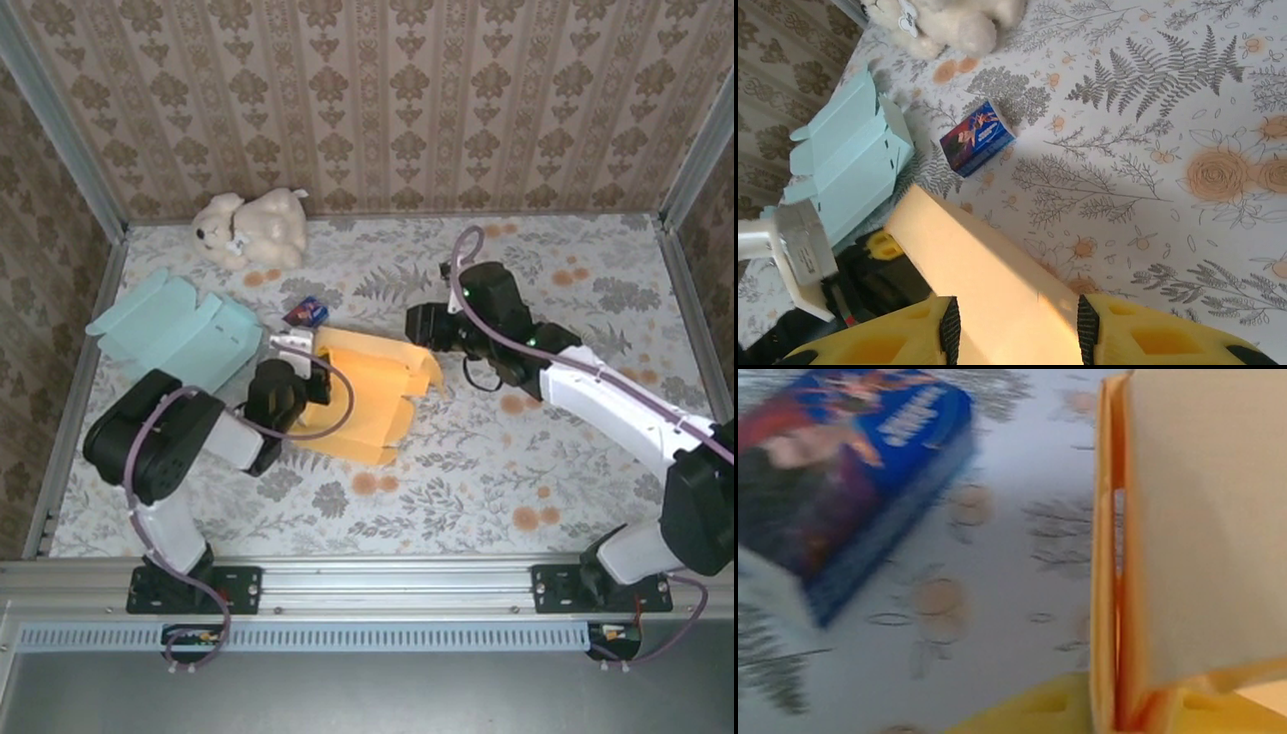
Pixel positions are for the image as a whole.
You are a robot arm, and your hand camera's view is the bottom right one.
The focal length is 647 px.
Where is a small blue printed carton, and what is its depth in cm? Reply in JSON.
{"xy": [815, 470], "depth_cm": 15.8}
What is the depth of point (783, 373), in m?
0.226
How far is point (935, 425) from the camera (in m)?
0.178
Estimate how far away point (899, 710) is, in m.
0.149
